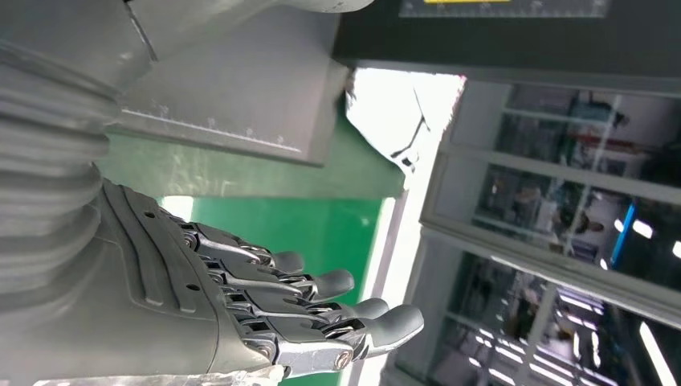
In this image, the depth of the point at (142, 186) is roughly 35 centimeters.
